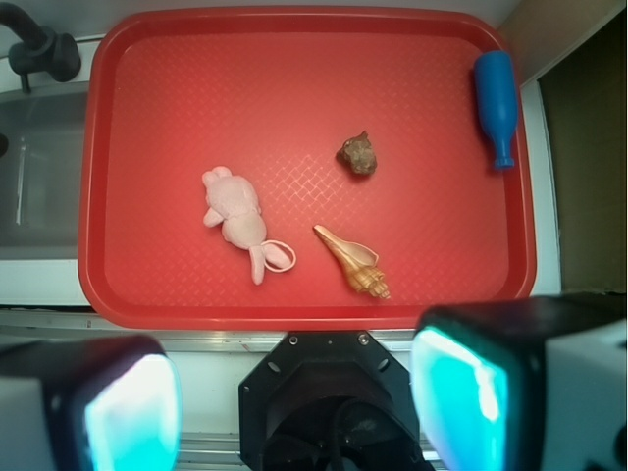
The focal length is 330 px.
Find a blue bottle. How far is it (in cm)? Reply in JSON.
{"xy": [495, 103], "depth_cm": 28.2}
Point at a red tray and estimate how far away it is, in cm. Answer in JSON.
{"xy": [178, 89], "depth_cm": 29.9}
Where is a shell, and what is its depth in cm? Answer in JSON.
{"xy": [354, 262], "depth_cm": 27.2}
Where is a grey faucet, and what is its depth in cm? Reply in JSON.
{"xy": [39, 50], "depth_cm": 26.1}
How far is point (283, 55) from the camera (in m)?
0.303
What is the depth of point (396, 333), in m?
0.280
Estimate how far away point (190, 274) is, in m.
0.287
